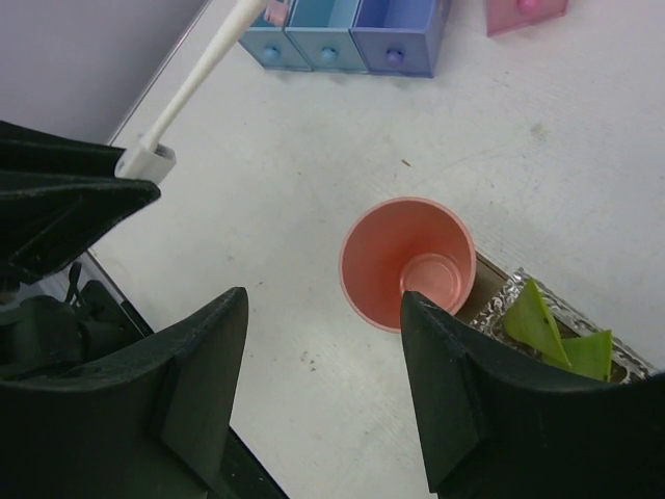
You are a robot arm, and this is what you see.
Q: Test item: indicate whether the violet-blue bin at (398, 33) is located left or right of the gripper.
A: Right
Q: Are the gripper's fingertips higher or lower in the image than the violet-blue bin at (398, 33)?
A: Lower
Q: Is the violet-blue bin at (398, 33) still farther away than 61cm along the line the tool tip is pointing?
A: Nope
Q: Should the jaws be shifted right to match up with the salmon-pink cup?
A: Yep
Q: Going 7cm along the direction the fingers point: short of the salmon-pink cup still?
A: Yep
